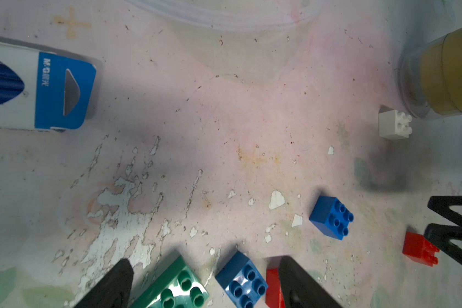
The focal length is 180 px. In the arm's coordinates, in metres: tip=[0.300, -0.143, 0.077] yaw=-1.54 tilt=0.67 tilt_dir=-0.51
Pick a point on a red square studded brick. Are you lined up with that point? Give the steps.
Red square studded brick: at (271, 289)
Where the gripper would land if lowered straight down: (176, 225)
Gap right in the picture: about 0.090 m
Gap up in the picture: about -0.061 m
Picture right, in the arm's axes = (cos(yaw), sin(yaw)) = (cos(-1.54), sin(-1.54)) = (0.031, -1.000)
Picture up, in the arm's axes = (-sin(yaw), cos(yaw)) = (1.000, 0.031)
Move = gap right * picture right + gap up * picture up = 0.090 * (0.031, -1.000) + (-0.061) * (1.000, 0.031) = (-0.058, -0.092) m
New position = tip + move = (0.300, -0.143) + (-0.058, -0.092) = (0.242, -0.235) m
Distance to move = sqrt((-0.058)^2 + (-0.092)^2) = 0.109 m
Lined up (within 0.02 m)? 0.109 >= 0.02, so no
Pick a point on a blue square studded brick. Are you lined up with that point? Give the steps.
Blue square studded brick: at (242, 281)
Where the gripper would land if lowered straight down: (176, 225)
Gap right in the picture: about 0.051 m
Gap up in the picture: about -0.042 m
Picture right, in the arm's axes = (cos(yaw), sin(yaw)) = (cos(-1.54), sin(-1.54)) = (0.031, -1.000)
Picture up, in the arm's axes = (-sin(yaw), cos(yaw)) = (1.000, 0.031)
Move = gap right * picture right + gap up * picture up = 0.051 * (0.031, -1.000) + (-0.042) * (1.000, 0.031) = (-0.040, -0.052) m
New position = tip + move = (0.300, -0.143) + (-0.040, -0.052) = (0.260, -0.195) m
Distance to move = sqrt((-0.040)^2 + (-0.052)^2) = 0.066 m
Lined up (within 0.02 m)? 0.066 >= 0.02, so no
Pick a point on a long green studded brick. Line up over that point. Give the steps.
Long green studded brick: at (175, 287)
Where the gripper would land if lowered straight down: (176, 225)
Gap right in the picture: about -0.004 m
Gap up in the picture: about -0.037 m
Picture right, in the arm's axes = (cos(yaw), sin(yaw)) = (cos(-1.54), sin(-1.54)) = (0.031, -1.000)
Picture up, in the arm's axes = (-sin(yaw), cos(yaw)) = (1.000, 0.031)
Move = gap right * picture right + gap up * picture up = -0.004 * (0.031, -1.000) + (-0.037) * (1.000, 0.031) = (-0.037, 0.003) m
New position = tip + move = (0.300, -0.143) + (-0.037, 0.003) = (0.263, -0.140) m
Distance to move = sqrt((-0.037)^2 + 0.003^2) = 0.037 m
Lined up already (within 0.02 m)? 0.037 >= 0.02, so no
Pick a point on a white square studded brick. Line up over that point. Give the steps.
White square studded brick: at (394, 123)
Where the gripper would land if lowered straight down: (176, 225)
Gap right in the picture: about 0.293 m
Gap up in the picture: about 0.102 m
Picture right, in the arm's axes = (cos(yaw), sin(yaw)) = (cos(-1.54), sin(-1.54)) = (0.031, -1.000)
Picture up, in the arm's axes = (-sin(yaw), cos(yaw)) = (1.000, 0.031)
Move = gap right * picture right + gap up * picture up = 0.293 * (0.031, -1.000) + 0.102 * (1.000, 0.031) = (0.111, -0.290) m
New position = tip + move = (0.300, -0.143) + (0.111, -0.290) = (0.411, -0.433) m
Distance to move = sqrt(0.111^2 + (-0.290)^2) = 0.311 m
Lined up already (within 0.02 m)? 0.311 >= 0.02, so no
